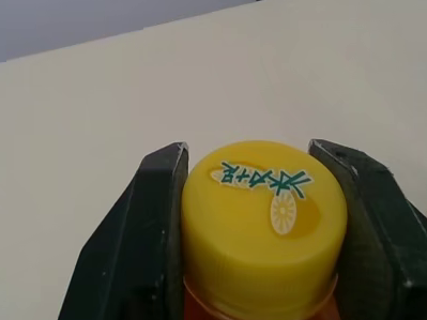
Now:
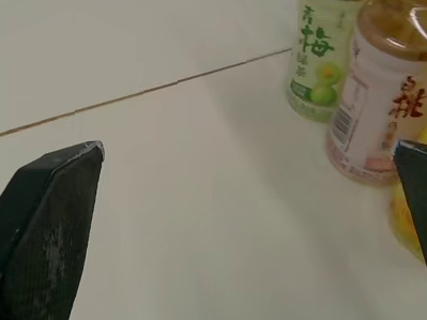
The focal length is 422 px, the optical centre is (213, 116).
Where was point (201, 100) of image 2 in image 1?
hidden
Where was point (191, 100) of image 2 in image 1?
hidden
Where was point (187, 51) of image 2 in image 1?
hidden
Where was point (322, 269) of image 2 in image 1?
out of view
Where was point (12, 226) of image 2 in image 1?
on the gripper
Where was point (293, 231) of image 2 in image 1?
out of view
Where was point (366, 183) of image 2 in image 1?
out of view
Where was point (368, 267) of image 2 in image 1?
out of view
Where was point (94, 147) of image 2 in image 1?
on the gripper
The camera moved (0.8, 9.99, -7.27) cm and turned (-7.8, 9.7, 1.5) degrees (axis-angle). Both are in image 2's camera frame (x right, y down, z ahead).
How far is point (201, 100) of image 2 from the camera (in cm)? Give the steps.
Match in image 1: hidden, so can't triangulate
Estimated depth ~ 35.4 cm
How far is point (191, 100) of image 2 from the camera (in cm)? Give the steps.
Match in image 1: hidden, so can't triangulate
Estimated depth ~ 35.4 cm
